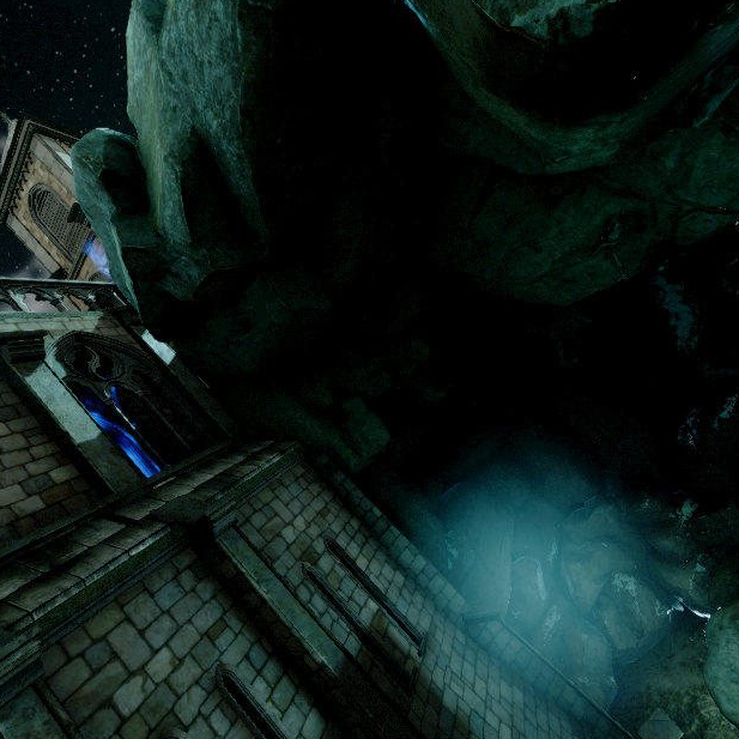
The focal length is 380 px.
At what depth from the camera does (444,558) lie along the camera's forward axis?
38.1 feet

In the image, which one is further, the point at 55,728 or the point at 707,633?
the point at 707,633

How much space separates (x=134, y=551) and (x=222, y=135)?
250 inches

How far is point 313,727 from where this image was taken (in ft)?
19.5

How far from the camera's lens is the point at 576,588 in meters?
15.1

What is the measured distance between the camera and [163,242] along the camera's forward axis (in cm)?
698

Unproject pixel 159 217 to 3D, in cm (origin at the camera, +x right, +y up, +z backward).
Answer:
(-368, 266, -672)

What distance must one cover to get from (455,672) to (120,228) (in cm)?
1130

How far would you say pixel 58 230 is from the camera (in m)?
18.2

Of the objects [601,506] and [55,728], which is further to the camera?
[601,506]

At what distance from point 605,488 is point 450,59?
17.5 meters

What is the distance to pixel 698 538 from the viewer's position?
1412cm

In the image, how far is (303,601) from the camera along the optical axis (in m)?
6.72

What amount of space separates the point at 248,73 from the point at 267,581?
750 cm

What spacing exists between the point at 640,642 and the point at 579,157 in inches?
685

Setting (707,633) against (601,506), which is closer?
(707,633)

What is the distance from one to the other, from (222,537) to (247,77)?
6863mm

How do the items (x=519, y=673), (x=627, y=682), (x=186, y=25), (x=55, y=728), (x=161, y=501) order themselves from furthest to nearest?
(x=627, y=682), (x=519, y=673), (x=161, y=501), (x=186, y=25), (x=55, y=728)

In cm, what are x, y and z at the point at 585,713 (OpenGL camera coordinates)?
(520, -830, -926)

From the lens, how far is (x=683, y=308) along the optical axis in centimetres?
1422

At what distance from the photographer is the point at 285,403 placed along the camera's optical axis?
34.3ft

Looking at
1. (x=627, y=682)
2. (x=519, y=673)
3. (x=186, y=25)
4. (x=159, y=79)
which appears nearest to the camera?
(x=186, y=25)

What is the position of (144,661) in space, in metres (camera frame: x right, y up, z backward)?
(-3.07, -3.98, -5.25)
